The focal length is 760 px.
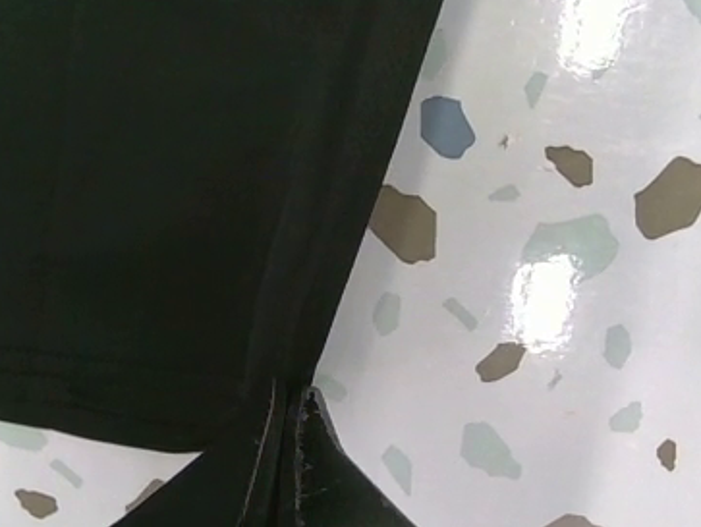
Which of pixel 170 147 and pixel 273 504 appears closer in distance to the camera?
pixel 273 504

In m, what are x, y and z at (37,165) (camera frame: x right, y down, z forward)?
(-0.078, -0.025, 0.186)

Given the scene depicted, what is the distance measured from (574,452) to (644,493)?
0.02 m

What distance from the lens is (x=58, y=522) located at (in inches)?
8.35

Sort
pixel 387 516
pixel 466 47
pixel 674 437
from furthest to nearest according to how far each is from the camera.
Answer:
pixel 674 437, pixel 466 47, pixel 387 516

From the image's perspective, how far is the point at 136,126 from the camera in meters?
0.18

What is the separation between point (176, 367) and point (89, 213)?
0.151ft

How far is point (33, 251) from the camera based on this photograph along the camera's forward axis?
191 millimetres

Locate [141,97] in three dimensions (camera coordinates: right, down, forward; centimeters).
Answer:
(-5.1, -4.0, 18.2)

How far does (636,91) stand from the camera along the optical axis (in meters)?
0.18

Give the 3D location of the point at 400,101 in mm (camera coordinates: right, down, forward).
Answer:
(12, -38, 178)

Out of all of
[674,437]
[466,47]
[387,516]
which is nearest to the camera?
[387,516]

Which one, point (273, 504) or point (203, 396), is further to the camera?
point (203, 396)

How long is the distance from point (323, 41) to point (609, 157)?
74mm

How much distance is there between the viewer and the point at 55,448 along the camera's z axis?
0.21 metres

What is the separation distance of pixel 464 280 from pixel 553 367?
33 mm

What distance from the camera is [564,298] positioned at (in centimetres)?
19.1

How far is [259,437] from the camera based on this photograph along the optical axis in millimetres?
110

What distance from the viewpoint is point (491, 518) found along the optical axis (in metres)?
0.21

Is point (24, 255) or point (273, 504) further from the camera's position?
point (24, 255)

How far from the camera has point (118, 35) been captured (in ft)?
0.59

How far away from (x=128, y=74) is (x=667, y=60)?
128 millimetres

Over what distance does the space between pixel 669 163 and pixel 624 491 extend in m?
0.09
